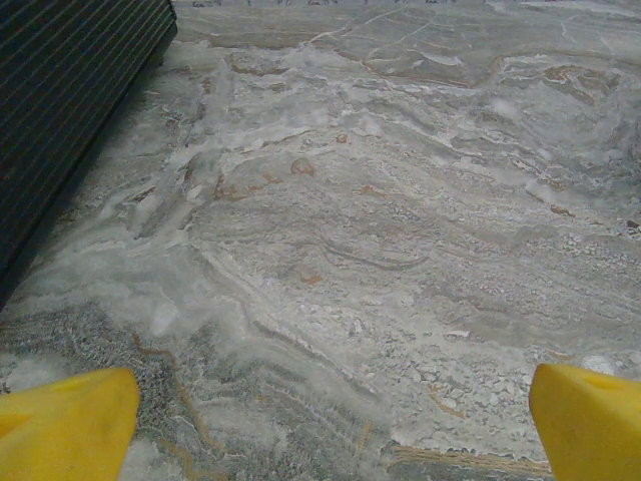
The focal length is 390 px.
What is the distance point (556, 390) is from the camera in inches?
3.26

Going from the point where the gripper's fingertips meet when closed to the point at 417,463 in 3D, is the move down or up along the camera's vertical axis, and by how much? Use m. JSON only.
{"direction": "down", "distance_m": 0.041}

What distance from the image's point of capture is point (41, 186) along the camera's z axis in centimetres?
17.9

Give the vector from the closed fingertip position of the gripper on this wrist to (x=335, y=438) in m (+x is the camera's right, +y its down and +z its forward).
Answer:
(0.002, 0.035, 0.046)

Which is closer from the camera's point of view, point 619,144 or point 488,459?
point 488,459

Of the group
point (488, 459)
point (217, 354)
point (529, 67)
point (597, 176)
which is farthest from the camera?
point (529, 67)

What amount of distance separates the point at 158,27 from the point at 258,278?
0.208m

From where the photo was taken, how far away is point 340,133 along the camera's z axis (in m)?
0.244

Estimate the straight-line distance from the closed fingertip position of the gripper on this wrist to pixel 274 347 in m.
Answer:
0.071

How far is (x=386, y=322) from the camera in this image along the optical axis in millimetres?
166

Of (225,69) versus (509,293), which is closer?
(509,293)

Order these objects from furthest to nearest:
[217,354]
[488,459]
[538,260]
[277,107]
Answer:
1. [277,107]
2. [538,260]
3. [217,354]
4. [488,459]

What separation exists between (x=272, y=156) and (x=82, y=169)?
101 millimetres

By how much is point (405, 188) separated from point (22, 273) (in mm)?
185

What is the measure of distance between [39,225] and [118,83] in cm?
10.3

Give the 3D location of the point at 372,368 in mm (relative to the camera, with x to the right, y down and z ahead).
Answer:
(18, 50, 154)

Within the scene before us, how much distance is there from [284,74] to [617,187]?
0.735 feet

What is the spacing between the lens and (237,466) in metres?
0.134

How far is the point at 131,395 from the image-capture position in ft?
0.304

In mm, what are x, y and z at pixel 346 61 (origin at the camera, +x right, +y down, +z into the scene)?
(16, -136, 298)

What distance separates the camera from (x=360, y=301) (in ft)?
0.565

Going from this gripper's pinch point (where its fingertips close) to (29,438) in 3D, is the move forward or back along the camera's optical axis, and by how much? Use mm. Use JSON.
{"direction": "back", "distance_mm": 30}

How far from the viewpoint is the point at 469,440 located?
0.449 ft

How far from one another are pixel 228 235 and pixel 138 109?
0.136 m

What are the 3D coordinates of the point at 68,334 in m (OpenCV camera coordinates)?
(-0.109, 0.040, 0.165)

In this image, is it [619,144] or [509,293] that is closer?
[509,293]

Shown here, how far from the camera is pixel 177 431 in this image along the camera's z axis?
0.141m
